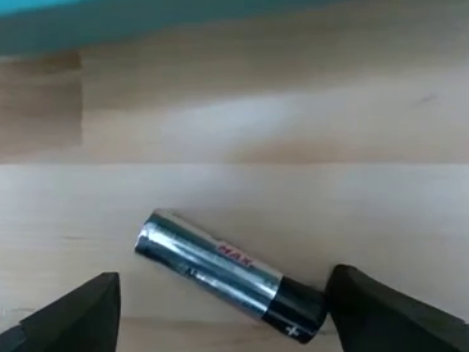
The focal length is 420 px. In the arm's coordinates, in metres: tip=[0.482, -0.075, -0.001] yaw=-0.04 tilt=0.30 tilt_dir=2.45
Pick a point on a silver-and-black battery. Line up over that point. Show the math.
Silver-and-black battery: pixel (230, 276)
Spot straight below the gripper: (226, 291)
Offset right in the image ~ 0.002 m
Offset up in the image ~ 0.007 m
Image right, in the arm's axes = (cos(yaw), sin(yaw)) = (cos(-0.04), sin(-0.04)) = (0.999, -0.040)
Image up, in the arm's axes = (-sin(yaw), cos(yaw)) = (0.040, 0.999)
Move = offset right * image right + offset up * image up = 0.002 * (0.999, -0.040) + 0.007 * (0.040, 0.999) = (0.002, 0.007) m
Target = tip + move = (0.482, -0.075) + (0.002, 0.007) = (0.484, -0.068) m
Distance to move = sqrt(0.002**2 + 0.007**2) = 0.007 m
Already lined up (within 0.02 m)? 0.007 < 0.02, so yes
